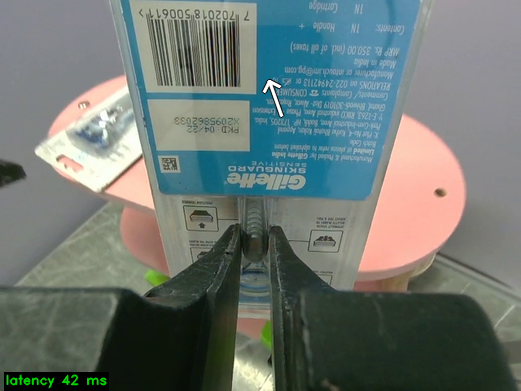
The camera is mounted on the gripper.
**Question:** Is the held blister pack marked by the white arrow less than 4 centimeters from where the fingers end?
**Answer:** No.

